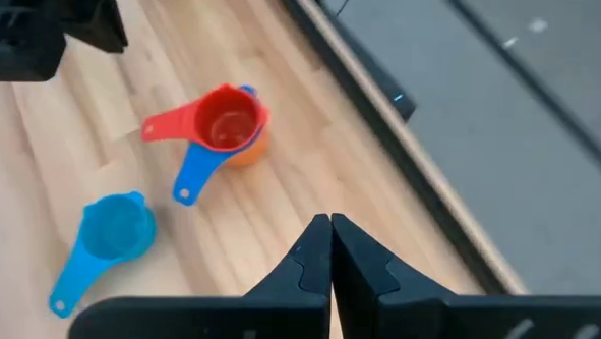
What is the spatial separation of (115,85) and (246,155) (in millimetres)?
227

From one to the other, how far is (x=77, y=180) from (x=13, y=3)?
0.278m

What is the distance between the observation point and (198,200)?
0.394 m

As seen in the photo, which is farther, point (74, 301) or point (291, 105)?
point (291, 105)

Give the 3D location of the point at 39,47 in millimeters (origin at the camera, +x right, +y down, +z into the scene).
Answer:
(-138, -65, 171)

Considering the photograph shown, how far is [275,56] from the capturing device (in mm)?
456

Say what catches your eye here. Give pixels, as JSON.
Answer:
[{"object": "orange cup", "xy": [250, 151]}]

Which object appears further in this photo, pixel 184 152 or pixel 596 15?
pixel 596 15

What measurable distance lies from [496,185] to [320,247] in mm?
1421

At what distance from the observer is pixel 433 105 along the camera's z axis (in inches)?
54.70

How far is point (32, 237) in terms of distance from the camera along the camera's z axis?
38.3 centimetres

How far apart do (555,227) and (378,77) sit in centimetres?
95.8

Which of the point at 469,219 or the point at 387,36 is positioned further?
the point at 387,36

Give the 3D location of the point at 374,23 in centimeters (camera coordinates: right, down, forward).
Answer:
(34.9, -68.3, 153.1)

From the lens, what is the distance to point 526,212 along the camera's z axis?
124.1cm

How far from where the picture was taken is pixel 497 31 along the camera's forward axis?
1505 mm

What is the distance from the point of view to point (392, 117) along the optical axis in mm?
409

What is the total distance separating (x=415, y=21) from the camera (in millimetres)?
1529
